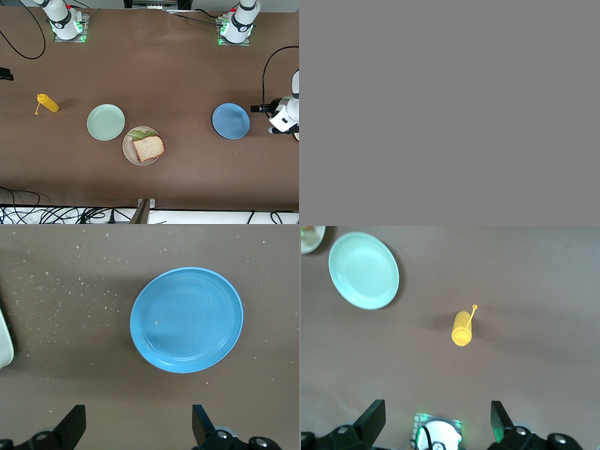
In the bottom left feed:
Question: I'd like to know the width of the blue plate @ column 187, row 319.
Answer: 19.5 cm

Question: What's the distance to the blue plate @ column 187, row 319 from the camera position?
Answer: 33.4 cm

